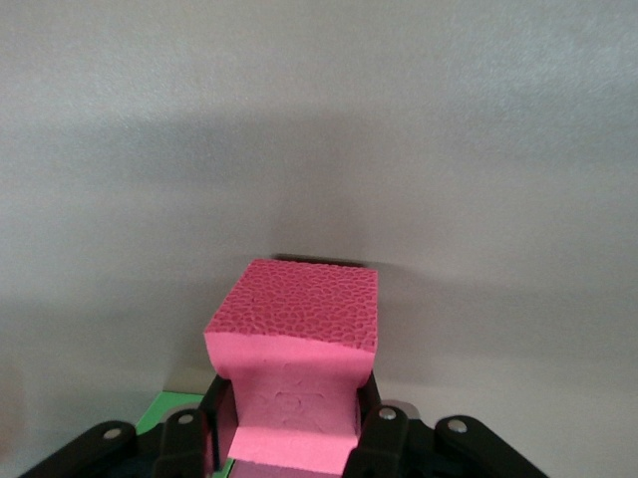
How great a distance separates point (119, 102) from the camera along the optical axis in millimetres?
181

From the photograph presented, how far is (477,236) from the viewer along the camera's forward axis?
0.580 feet

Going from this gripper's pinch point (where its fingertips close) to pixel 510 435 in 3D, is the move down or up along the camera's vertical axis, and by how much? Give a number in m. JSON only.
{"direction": "down", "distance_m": 0.047}

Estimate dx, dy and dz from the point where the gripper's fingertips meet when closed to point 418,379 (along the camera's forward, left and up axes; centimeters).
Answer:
(4.1, -6.2, -1.5)

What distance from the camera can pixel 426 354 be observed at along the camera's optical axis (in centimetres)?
20.0

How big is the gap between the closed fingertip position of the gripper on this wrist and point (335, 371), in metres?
0.043

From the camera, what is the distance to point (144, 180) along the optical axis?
191mm

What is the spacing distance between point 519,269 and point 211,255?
5.91 inches

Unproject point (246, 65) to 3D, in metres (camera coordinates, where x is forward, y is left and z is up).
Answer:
(0.168, 0.033, 0.077)

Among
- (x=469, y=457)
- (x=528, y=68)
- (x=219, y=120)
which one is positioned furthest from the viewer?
(x=219, y=120)

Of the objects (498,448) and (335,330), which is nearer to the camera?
(498,448)

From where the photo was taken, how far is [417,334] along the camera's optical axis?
0.197 metres

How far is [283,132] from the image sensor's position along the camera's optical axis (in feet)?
0.572

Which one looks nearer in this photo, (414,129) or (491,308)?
(414,129)

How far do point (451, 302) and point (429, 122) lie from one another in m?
0.086

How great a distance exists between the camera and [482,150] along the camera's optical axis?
0.541 ft

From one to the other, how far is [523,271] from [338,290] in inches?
3.57

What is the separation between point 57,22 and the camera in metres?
0.173

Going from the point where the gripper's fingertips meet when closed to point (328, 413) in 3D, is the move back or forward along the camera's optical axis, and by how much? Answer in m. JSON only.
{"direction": "back", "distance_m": 0.028}

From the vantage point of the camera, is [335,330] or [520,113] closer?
[335,330]

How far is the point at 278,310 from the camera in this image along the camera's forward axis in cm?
13.9

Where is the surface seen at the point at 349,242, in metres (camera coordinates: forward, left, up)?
(0.186, -0.013, -0.001)

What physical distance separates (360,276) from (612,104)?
122mm

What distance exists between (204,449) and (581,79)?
185 millimetres

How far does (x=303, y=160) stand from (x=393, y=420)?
0.114 metres

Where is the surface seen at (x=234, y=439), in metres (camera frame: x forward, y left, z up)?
(0.148, 0.033, -0.077)

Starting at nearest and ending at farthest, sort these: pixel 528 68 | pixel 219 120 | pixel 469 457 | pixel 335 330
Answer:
1. pixel 469 457
2. pixel 335 330
3. pixel 528 68
4. pixel 219 120
